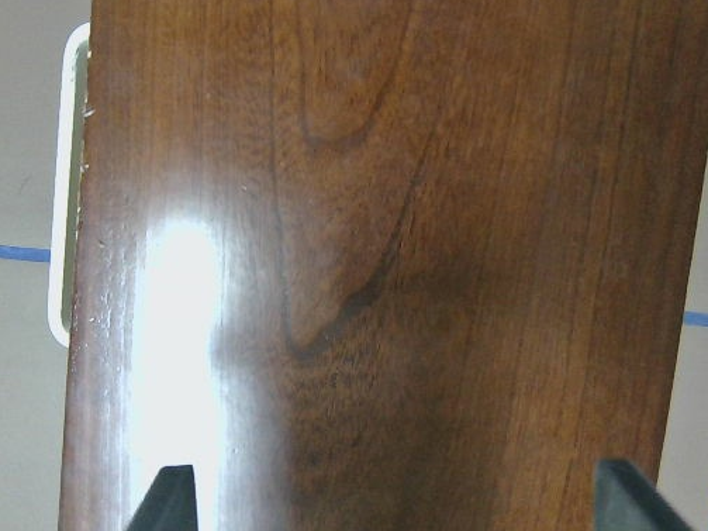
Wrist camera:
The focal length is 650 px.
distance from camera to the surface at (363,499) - 11.3 inches
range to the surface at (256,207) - 10.7 inches
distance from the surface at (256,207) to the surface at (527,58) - 5.0 inches
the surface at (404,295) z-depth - 10.9 inches
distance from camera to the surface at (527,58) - 10.4 inches
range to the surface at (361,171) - 10.6 inches
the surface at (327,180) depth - 10.7 inches
